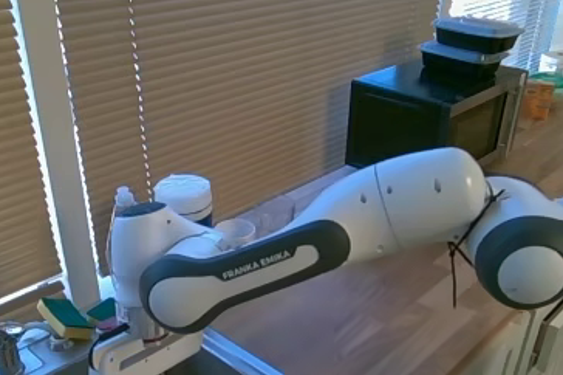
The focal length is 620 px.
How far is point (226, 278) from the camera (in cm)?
71.7
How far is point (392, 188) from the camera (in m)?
0.71
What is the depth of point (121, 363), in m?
0.85
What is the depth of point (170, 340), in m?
0.92
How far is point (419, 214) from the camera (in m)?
0.70
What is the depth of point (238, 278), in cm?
71.7
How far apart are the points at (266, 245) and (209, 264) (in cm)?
7.0
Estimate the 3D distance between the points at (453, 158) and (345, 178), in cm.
12.4
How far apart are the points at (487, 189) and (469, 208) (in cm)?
3.9
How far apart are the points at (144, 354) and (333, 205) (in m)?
0.36
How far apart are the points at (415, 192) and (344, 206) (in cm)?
8.0
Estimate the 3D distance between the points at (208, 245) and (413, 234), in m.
0.25
